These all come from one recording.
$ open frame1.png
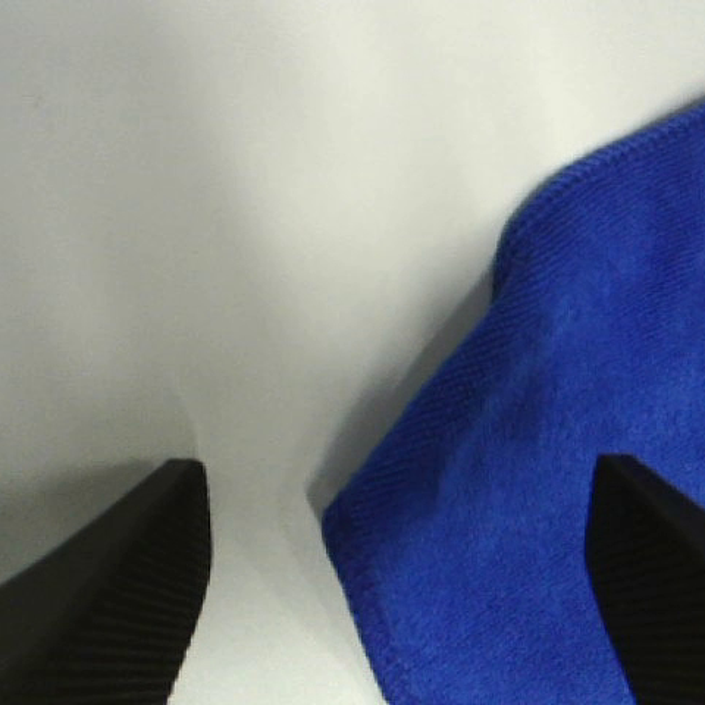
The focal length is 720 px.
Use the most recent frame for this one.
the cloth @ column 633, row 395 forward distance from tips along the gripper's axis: 4.2 cm
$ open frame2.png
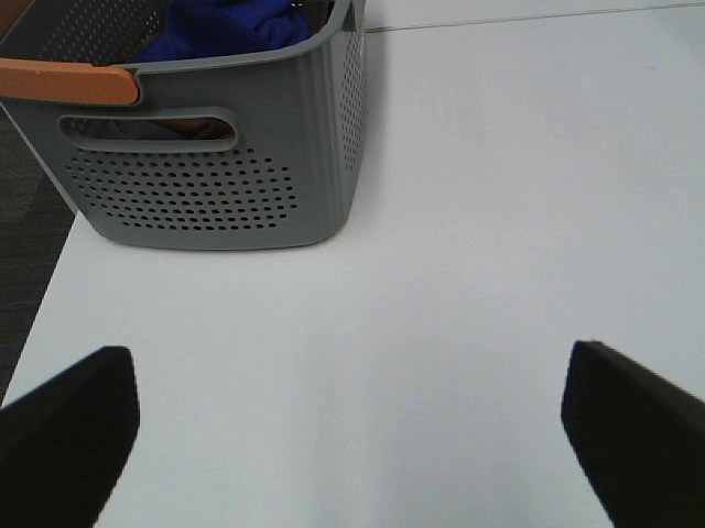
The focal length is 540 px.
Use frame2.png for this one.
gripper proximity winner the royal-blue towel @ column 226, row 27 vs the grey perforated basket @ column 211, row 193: The grey perforated basket
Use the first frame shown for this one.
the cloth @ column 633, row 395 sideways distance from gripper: 5.3 cm to the right
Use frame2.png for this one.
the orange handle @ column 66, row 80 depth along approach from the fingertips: 24.4 cm
